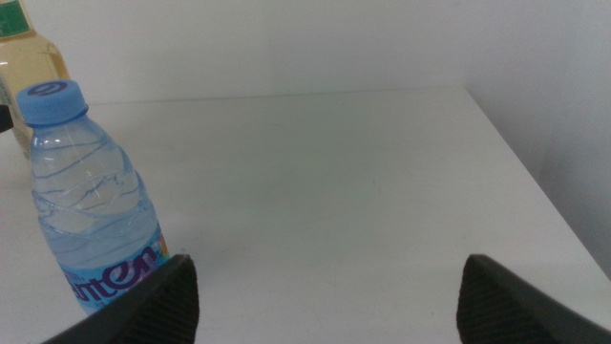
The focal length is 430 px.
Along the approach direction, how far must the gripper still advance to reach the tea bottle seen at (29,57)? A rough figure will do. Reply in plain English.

30 centimeters ahead.

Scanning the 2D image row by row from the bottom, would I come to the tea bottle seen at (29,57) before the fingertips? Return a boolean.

False.

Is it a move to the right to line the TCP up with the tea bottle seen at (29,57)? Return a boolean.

false

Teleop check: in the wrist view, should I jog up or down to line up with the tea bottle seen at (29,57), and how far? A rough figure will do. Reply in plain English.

Looks like 4 centimeters up.

